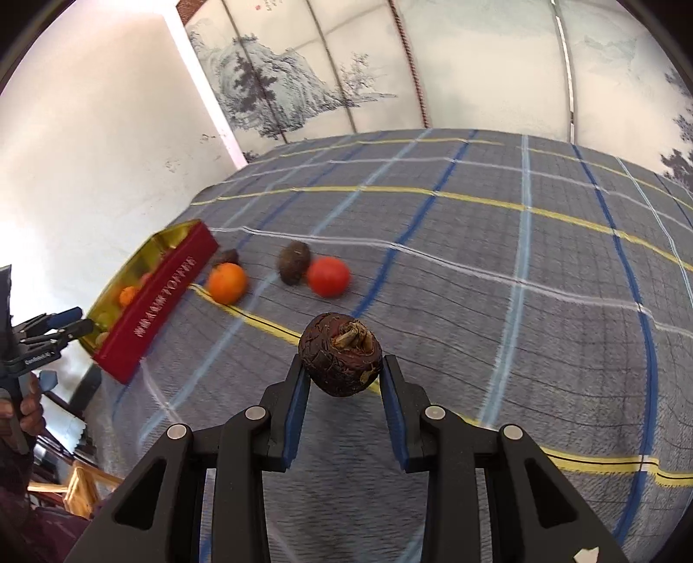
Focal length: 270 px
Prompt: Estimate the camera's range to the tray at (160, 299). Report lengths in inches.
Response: About 10.2 inches.

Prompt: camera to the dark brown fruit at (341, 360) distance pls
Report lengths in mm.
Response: About 111 millimeters.

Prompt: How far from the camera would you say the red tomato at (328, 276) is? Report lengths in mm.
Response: About 192 millimeters.

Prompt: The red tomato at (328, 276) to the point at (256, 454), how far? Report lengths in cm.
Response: About 14.2 centimeters.

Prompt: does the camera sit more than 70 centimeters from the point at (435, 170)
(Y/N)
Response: N.

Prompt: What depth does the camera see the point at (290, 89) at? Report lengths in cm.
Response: About 107.2 centimeters.

